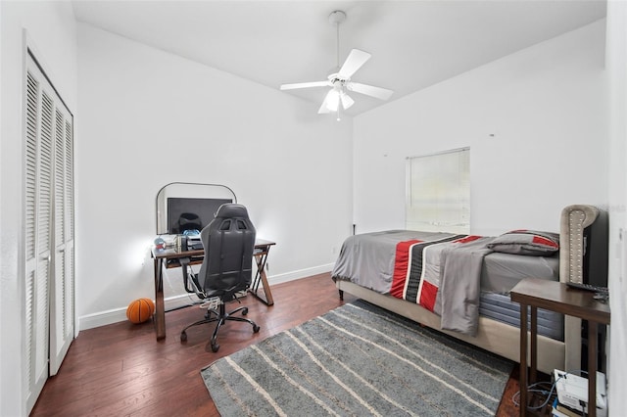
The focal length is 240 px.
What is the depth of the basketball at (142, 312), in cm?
252.5
